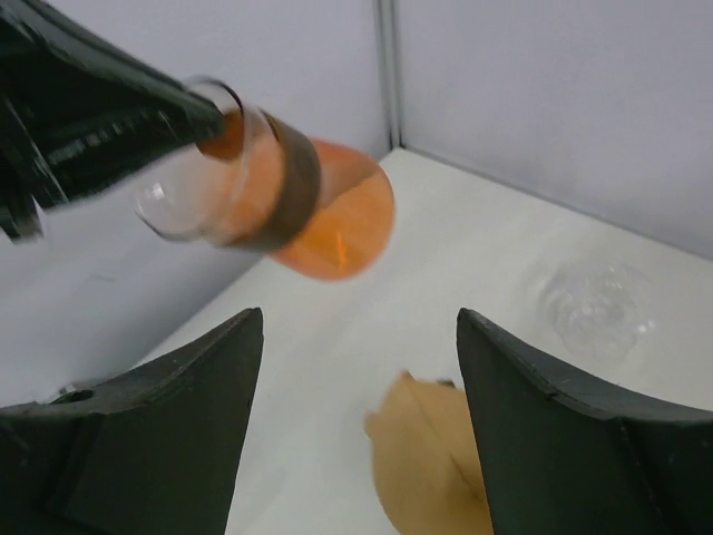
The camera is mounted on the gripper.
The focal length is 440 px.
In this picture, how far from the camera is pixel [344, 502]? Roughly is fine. I'd estimate 47 cm.
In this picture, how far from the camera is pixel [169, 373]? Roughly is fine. I'd estimate 9 cm.
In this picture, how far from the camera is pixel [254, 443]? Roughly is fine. I'd estimate 53 cm.
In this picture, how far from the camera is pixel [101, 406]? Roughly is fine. I'd estimate 7 cm.
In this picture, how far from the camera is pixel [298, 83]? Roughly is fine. I'd estimate 68 cm.
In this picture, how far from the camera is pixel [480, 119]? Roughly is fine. I'd estimate 76 cm.
